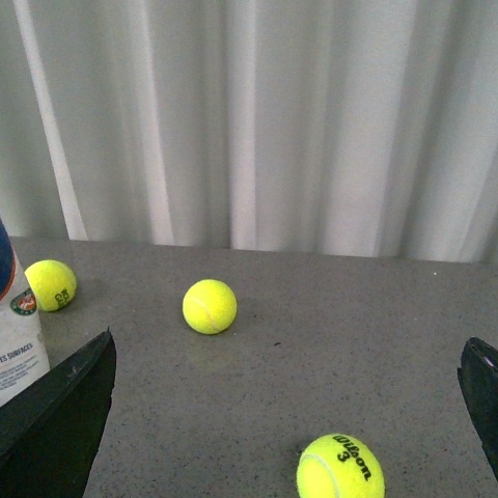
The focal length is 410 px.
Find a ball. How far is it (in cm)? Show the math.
Position in the image: (337, 467)
Endpoints: (299, 465), (379, 465)
Span in pixels = 379 - 299 = 80 px
Real span: about 6.1 cm
Depth = focal length * real span / span in pixels = 410 * 6.1 / 80 = 31.3 cm
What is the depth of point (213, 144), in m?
0.658
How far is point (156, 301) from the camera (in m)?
0.587
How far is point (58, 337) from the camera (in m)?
0.518
